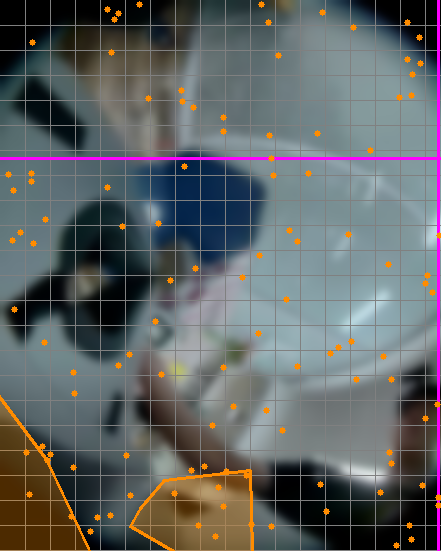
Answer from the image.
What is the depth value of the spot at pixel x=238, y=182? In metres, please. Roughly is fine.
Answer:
About 0.35 m from the camera.
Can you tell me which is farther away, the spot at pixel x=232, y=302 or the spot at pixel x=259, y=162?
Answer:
It would be the spot at pixel x=232, y=302.
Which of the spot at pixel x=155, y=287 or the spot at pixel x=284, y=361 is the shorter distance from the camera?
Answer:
the spot at pixel x=155, y=287
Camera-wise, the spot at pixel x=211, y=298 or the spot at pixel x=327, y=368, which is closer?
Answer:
Closer: the spot at pixel x=211, y=298
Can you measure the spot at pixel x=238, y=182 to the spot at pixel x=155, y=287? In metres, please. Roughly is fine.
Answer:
About 0.40 m apart.
